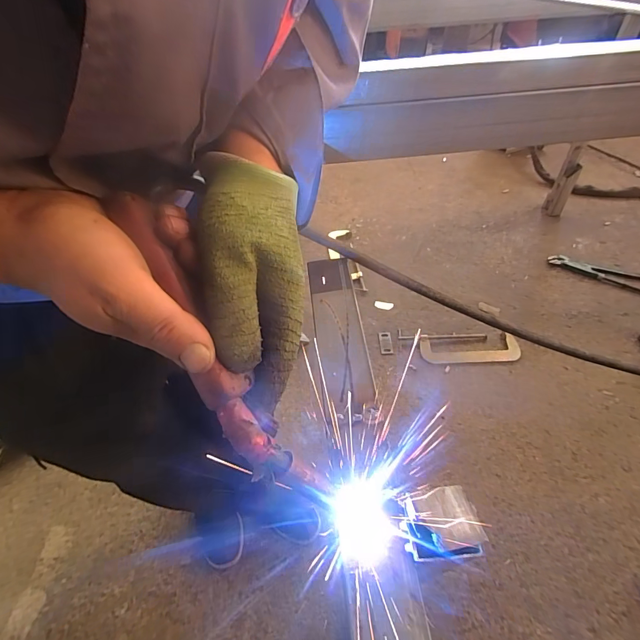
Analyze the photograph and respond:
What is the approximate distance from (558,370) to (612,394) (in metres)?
0.163

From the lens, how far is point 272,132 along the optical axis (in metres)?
0.242

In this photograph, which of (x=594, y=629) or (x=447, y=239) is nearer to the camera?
(x=594, y=629)

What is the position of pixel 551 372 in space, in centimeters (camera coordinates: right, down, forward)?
(76.4, 17.3, 123.1)

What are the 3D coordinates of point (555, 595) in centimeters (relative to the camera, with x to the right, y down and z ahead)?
(53.9, 63.2, 85.6)

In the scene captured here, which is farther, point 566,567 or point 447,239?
point 447,239

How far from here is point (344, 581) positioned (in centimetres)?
85.5

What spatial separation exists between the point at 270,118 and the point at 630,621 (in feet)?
4.082

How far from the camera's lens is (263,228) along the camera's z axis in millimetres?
222

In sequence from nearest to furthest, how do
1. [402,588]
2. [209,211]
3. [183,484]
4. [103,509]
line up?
[209,211] < [402,588] < [183,484] < [103,509]

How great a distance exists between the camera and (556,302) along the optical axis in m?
1.443

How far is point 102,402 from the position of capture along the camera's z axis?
0.451 metres

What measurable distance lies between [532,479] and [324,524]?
1.920ft

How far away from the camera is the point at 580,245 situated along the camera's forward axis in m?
1.644

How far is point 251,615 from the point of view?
0.844m

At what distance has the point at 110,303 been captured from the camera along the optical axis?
18.5cm

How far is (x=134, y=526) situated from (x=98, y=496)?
0.460 ft

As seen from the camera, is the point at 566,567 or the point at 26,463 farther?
the point at 26,463

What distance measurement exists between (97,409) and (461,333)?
1194 millimetres

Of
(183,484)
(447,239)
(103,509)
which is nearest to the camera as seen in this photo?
(183,484)

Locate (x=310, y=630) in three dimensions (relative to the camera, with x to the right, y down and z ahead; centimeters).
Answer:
(-2.1, 68.4, 82.3)

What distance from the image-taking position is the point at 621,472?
3.390ft

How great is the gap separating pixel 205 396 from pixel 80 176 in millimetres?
147
